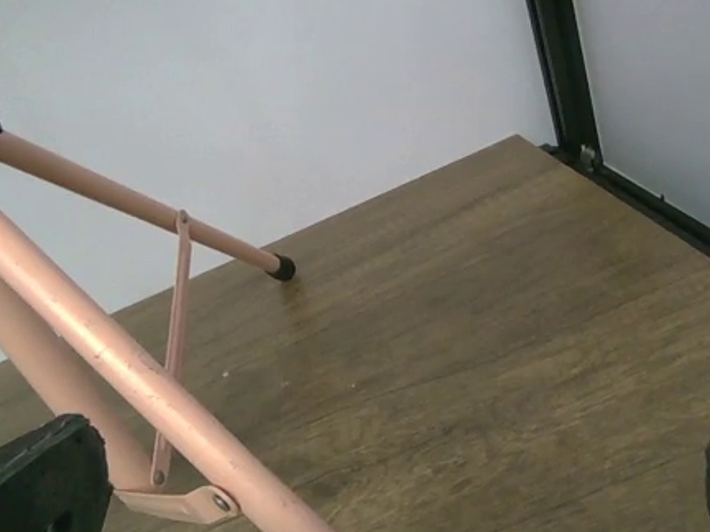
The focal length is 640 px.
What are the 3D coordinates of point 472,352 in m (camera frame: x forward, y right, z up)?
(0.373, 0.069, -0.050)

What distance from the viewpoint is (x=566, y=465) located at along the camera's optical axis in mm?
288

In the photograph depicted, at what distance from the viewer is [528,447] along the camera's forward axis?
30.4 centimetres

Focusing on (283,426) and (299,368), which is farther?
(299,368)

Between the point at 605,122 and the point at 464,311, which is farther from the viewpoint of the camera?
the point at 605,122

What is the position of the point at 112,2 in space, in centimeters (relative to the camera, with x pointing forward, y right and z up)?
(48.2, -18.3, 19.9)

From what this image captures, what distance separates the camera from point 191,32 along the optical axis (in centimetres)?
50.2

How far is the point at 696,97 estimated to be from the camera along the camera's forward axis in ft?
1.333

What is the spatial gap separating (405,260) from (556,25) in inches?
9.75

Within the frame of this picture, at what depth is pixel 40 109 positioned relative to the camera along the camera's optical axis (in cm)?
50.7

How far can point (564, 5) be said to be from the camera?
518mm

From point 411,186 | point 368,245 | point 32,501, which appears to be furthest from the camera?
point 411,186

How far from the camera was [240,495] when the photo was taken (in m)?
0.181

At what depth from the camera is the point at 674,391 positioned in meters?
0.297

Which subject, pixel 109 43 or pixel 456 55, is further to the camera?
pixel 456 55

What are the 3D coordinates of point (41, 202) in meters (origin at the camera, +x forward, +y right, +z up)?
(0.540, -0.257, 0.053)

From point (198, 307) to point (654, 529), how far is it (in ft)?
1.277

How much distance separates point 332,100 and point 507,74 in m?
0.161

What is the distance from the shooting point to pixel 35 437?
0.285ft

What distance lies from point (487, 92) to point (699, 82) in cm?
20.7

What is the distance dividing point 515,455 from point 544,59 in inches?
15.19

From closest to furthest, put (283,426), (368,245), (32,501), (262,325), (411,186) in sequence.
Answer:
1. (32,501)
2. (283,426)
3. (262,325)
4. (368,245)
5. (411,186)

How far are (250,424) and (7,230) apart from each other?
0.226m
